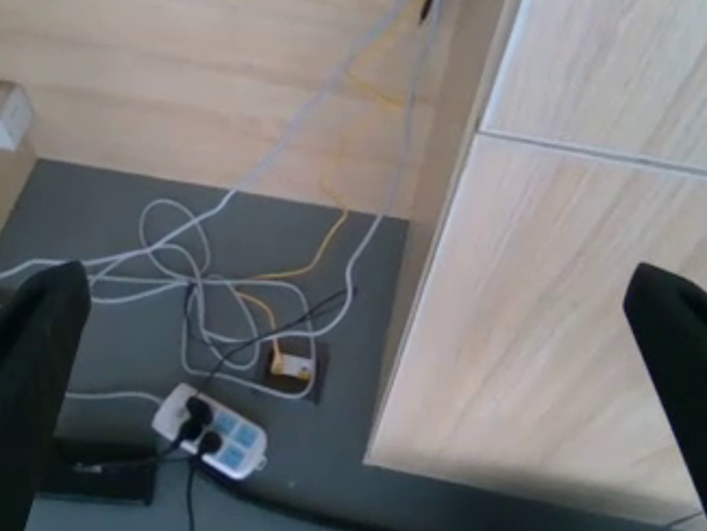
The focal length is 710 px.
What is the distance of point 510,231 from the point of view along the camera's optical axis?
1.703ft

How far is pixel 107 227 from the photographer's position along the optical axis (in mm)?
1228

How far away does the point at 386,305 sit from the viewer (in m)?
1.204

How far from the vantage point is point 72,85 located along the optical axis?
1131 millimetres

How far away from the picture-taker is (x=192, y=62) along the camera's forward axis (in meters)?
1.055

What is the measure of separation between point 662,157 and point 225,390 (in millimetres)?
817

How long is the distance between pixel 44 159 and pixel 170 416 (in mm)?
547

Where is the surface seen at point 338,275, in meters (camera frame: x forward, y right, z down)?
(1.209, -0.027, 0.017)

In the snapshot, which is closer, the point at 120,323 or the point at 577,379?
the point at 577,379

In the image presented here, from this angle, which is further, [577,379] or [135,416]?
[135,416]

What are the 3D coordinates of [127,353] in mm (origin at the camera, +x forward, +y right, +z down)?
(1126, -359, 139)

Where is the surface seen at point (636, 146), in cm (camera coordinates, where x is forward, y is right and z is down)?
(43.2, 16.1, -6.7)

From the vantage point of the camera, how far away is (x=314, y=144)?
1.152 meters

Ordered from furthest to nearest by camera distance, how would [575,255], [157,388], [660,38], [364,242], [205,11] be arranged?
[364,242] → [157,388] → [205,11] → [575,255] → [660,38]

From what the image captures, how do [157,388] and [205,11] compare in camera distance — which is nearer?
[205,11]

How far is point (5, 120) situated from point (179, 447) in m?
0.586

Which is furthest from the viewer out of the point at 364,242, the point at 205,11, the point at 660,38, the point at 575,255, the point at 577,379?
the point at 364,242

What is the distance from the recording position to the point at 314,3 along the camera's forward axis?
0.942 metres

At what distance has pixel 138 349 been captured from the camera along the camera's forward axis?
1.131m

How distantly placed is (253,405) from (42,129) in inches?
23.55

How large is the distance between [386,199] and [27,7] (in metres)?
0.609

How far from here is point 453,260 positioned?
22.05 inches

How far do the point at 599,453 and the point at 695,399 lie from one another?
0.797m
